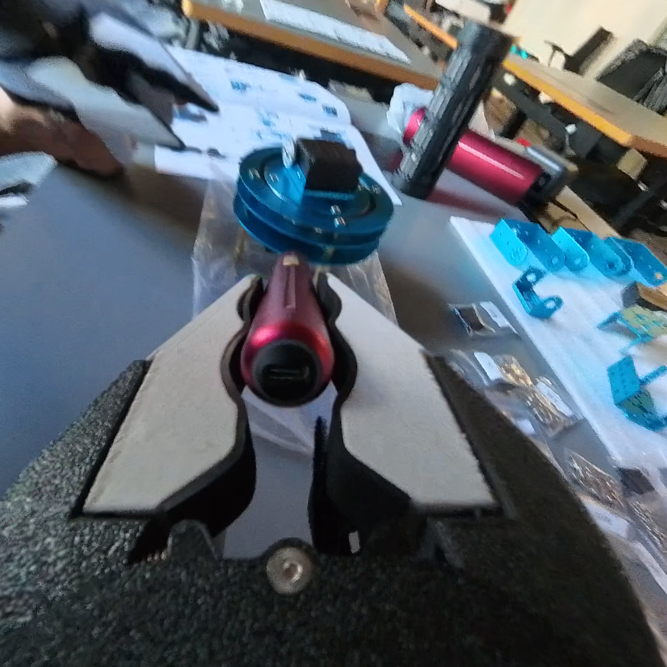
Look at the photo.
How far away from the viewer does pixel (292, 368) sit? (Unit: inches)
3.6
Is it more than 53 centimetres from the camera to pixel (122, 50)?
no
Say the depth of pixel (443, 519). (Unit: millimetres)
64
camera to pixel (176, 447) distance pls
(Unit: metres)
0.071
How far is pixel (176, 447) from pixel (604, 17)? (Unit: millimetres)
6699
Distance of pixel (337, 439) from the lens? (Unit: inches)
2.9
